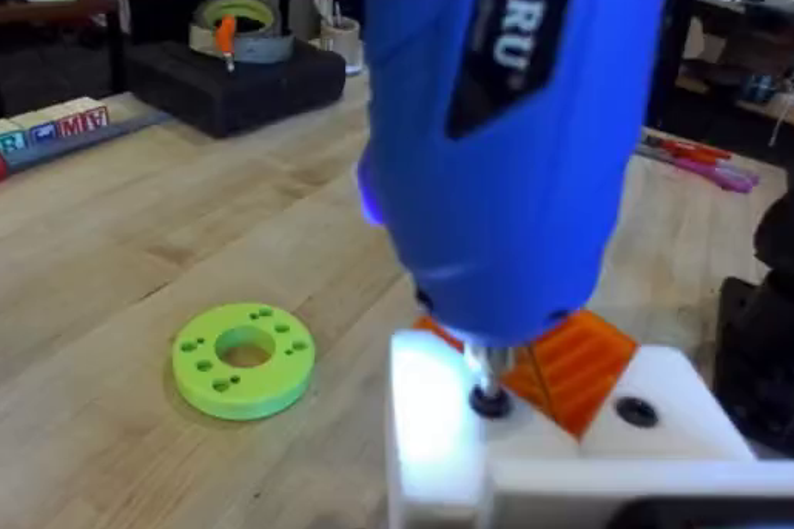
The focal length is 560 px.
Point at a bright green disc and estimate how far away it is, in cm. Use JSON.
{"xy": [235, 392], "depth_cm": 32.8}
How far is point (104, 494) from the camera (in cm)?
28.8
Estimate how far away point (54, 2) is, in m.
1.318
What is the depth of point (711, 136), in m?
1.643
